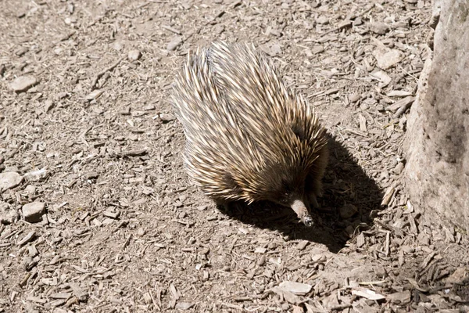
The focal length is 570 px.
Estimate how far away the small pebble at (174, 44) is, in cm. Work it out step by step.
Opposite edges: (167, 50), (182, 37)
Physical size ≈ 23.7 cm
Size in pixels = sqrt((182 - 167)^2 + (50 - 37)^2) = 20 px
Distance from the camera = focal length * physical size / size in pixels = 570 * 23.7 / 20 = 675.5 cm
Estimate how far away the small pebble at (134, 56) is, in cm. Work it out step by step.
Opposite edges: (127, 55), (141, 55)
Physical size ≈ 16.7 cm
Size in pixels = 141 - 127 = 14 px
Distance from the camera = focal length * physical size / size in pixels = 570 * 16.7 / 14 = 679.9 cm
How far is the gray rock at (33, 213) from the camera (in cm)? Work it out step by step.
Opposite edges: (21, 212), (46, 212)
Physical size ≈ 22.5 cm
Size in pixels = 46 - 21 = 25 px
Distance from the camera = focal length * physical size / size in pixels = 570 * 22.5 / 25 = 513.0 cm
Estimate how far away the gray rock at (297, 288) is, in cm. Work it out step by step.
Opposite edges: (278, 285), (310, 290)
Physical size ≈ 25.5 cm
Size in pixels = sqrt((310 - 278)^2 + (290 - 285)^2) = 32 px
Distance from the camera = focal length * physical size / size in pixels = 570 * 25.5 / 32 = 454.2 cm
